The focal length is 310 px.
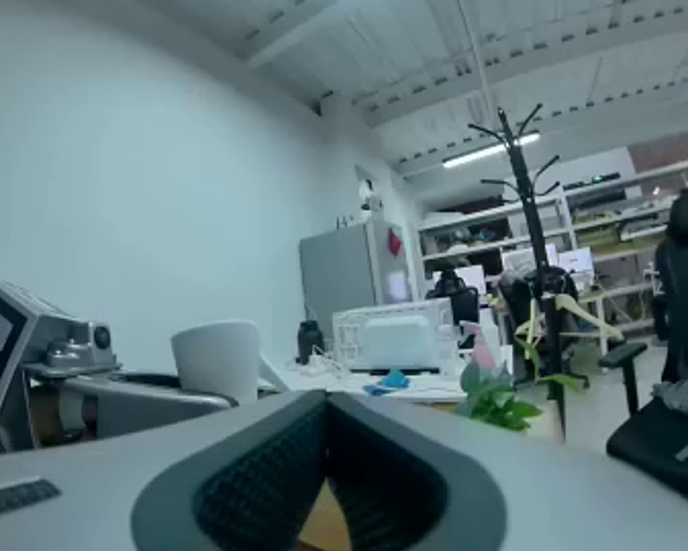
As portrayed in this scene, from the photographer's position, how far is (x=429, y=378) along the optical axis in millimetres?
1040

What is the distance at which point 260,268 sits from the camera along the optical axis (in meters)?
1.620

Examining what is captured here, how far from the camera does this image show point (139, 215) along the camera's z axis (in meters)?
1.060

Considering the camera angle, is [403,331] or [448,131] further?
[448,131]

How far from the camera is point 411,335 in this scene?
110.4 centimetres

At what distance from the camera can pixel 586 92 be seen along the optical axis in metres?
2.618

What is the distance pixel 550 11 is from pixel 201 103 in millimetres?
2511

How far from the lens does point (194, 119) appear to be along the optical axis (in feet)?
4.349

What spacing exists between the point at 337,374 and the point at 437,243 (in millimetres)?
3169

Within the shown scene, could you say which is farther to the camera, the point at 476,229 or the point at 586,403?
the point at 476,229

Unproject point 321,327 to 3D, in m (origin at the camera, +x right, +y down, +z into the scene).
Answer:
(-0.133, 0.315, 1.848)

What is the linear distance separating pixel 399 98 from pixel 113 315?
282.9cm

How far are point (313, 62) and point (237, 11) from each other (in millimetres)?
721

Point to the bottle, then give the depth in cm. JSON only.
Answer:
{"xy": [309, 337], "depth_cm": 144.6}

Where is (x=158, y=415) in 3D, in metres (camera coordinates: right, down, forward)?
(-0.087, 0.069, 0.128)

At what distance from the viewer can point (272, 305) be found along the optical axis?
1.658 metres

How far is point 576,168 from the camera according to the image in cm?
355.2

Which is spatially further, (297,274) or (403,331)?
(297,274)
